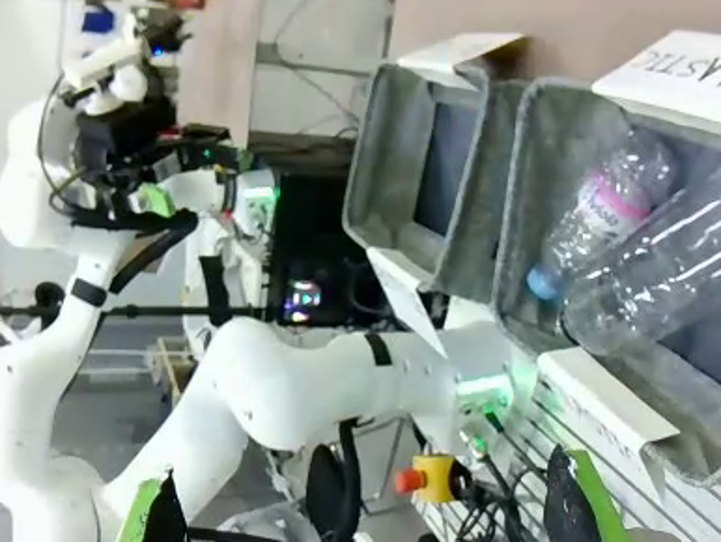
the surface at x=238, y=28 depth value: 1.815 metres
farther item, the surface at x=546, y=352 vs the surface at x=200, y=436: the surface at x=200, y=436
the surface at x=624, y=25 ↔ the surface at x=622, y=253 distance: 0.216 metres
the surface at x=458, y=331 rearward offset from the surface at x=624, y=25: 0.383 metres
the surface at x=622, y=253 depth value: 0.495 metres
the surface at x=292, y=382 z distance from camera: 0.788 metres
